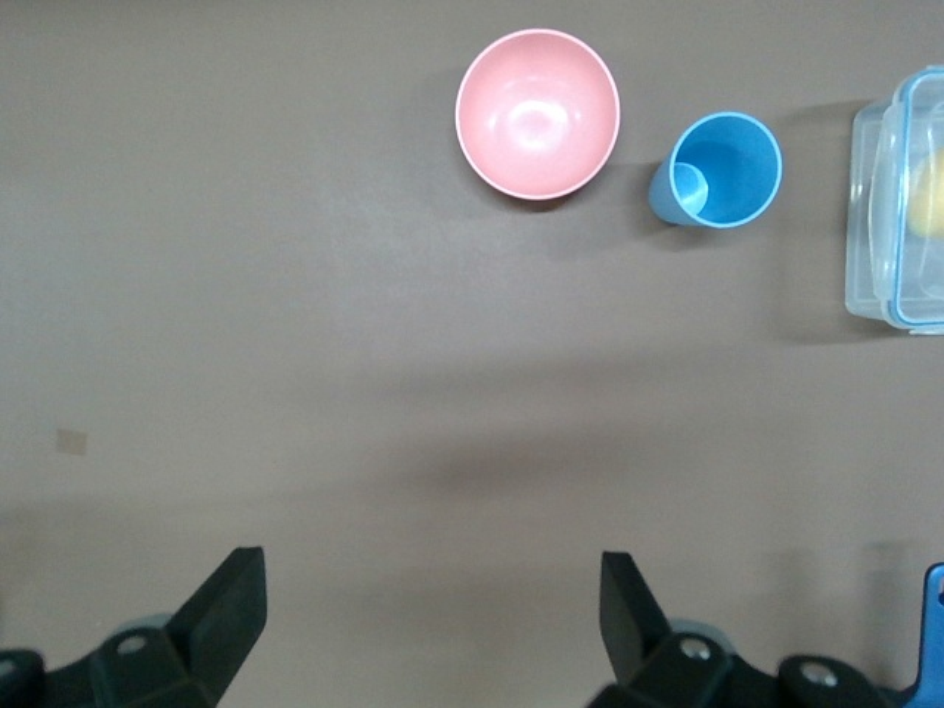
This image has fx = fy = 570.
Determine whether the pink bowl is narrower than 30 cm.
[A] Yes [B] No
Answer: A
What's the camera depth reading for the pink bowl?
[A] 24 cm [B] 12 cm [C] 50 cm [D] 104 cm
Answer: C
